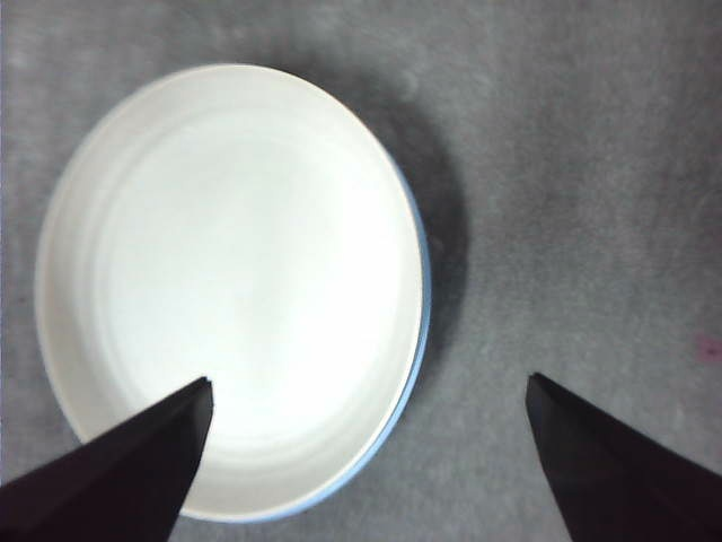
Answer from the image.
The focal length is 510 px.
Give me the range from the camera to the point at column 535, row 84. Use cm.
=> around 22.3 cm
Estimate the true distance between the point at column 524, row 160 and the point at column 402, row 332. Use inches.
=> around 3.6 in
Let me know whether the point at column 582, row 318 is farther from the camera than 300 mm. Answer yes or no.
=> no
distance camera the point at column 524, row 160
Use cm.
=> around 22.1 cm
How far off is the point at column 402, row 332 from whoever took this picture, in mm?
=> around 218 mm
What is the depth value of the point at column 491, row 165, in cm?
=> around 22.6 cm
